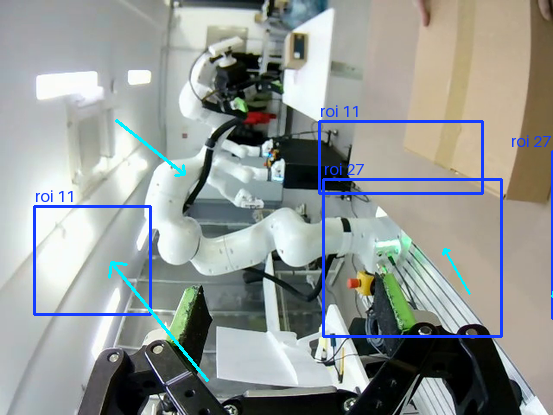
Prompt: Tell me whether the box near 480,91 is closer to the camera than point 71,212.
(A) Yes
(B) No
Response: A

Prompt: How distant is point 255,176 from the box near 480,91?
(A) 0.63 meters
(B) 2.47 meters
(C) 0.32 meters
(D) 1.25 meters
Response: B

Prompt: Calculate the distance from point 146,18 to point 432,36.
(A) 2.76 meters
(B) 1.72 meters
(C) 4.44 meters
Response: C

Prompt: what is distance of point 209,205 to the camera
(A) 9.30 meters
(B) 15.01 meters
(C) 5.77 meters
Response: C

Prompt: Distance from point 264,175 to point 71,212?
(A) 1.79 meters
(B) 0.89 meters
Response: A

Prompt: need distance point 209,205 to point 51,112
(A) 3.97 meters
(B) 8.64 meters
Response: A

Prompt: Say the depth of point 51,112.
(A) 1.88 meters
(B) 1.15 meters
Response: A

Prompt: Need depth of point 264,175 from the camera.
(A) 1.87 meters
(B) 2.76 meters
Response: B

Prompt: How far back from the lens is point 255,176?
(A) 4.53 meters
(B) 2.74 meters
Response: B

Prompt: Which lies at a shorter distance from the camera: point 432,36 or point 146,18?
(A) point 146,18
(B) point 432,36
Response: B

